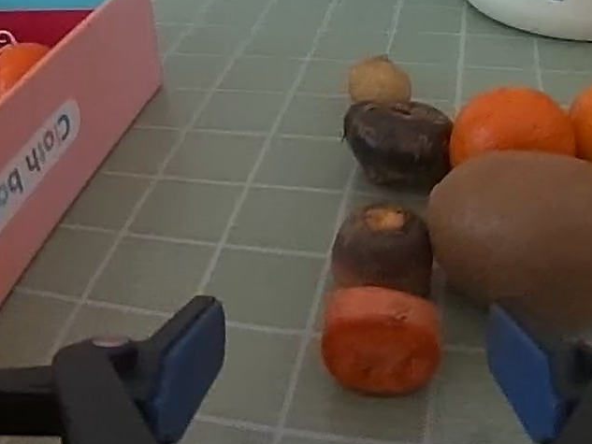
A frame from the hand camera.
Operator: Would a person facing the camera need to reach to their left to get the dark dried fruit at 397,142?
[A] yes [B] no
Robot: A
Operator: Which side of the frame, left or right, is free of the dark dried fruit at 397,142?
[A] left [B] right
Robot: A
